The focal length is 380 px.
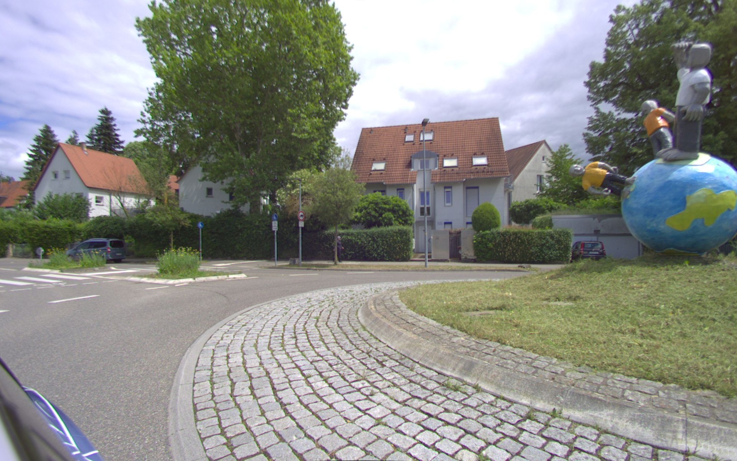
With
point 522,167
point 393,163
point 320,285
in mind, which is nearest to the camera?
point 320,285

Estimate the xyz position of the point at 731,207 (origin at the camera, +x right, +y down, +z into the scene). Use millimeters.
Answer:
(5873, -333, 6096)

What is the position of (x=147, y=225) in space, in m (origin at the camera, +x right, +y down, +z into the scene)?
(-17.08, -0.27, 30.31)

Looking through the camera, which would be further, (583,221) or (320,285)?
(583,221)

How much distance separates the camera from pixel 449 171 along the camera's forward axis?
2990 cm

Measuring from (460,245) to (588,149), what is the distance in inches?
416

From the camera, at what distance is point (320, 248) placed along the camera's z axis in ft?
90.0

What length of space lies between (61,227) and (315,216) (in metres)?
23.1

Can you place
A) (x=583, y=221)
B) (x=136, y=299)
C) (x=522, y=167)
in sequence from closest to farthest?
(x=136, y=299)
(x=583, y=221)
(x=522, y=167)

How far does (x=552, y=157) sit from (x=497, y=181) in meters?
19.6

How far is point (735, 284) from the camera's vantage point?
17.0 ft

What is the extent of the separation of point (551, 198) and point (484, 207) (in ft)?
54.8

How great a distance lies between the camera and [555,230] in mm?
24030

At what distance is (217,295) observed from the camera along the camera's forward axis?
427 inches

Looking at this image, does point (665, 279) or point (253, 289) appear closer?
point (665, 279)

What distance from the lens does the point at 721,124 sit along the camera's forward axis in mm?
21719

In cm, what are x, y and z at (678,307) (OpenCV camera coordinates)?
(391, 95, 474)

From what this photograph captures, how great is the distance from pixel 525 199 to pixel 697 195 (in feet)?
139

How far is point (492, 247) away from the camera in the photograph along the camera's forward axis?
24.5m

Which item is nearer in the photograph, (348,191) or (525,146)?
(348,191)

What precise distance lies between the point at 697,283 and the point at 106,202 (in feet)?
167

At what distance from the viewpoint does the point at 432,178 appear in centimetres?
2992

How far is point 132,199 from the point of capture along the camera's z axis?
46.8m
